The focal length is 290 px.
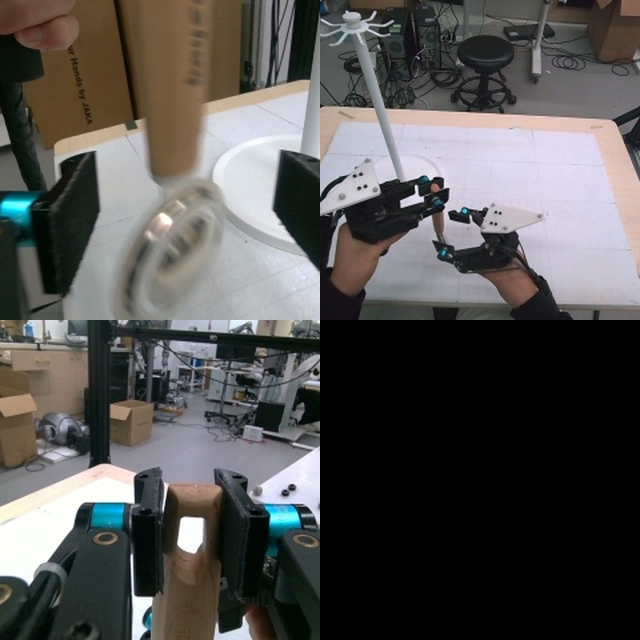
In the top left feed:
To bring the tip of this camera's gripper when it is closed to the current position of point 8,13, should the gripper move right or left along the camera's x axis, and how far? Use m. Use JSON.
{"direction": "left", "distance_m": 0.080}

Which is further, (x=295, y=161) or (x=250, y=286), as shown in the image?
(x=250, y=286)

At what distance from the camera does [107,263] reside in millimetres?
272

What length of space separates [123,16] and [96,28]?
0.178m

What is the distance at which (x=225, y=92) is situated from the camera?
213.2 cm

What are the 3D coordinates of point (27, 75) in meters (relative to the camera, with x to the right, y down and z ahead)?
(-0.079, -0.050, 0.171)

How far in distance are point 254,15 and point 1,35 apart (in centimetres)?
223.0

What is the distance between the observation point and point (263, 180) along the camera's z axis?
0.335 meters

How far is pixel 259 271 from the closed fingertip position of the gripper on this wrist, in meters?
0.177

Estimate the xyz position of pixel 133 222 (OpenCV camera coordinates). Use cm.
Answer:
(-2.8, 6.8, 31.6)

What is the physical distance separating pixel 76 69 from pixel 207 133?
1456 mm

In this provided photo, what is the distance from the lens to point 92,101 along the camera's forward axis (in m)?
1.844

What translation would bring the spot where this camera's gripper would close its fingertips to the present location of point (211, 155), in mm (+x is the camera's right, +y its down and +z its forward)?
(66, -13, 305)

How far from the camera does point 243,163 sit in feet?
1.211

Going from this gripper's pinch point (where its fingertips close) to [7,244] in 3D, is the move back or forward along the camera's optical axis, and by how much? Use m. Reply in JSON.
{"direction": "back", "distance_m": 0.051}

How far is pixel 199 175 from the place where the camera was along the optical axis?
1.216ft

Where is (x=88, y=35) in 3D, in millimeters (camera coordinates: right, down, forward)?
(-411, -720, 1663)

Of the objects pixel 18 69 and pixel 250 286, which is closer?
pixel 18 69

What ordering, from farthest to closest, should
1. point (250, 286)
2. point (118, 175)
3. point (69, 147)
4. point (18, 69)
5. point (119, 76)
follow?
1. point (119, 76)
2. point (69, 147)
3. point (118, 175)
4. point (250, 286)
5. point (18, 69)

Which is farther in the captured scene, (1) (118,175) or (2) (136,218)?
(1) (118,175)

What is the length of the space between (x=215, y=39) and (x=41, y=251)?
2.048 m

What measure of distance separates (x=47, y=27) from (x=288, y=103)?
49.6cm

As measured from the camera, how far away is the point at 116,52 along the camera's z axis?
1.765m

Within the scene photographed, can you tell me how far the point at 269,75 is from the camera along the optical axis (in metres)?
1.298

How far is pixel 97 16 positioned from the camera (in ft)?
5.380

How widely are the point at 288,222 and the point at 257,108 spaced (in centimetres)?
46.9

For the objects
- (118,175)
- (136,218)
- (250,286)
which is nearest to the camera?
(250,286)
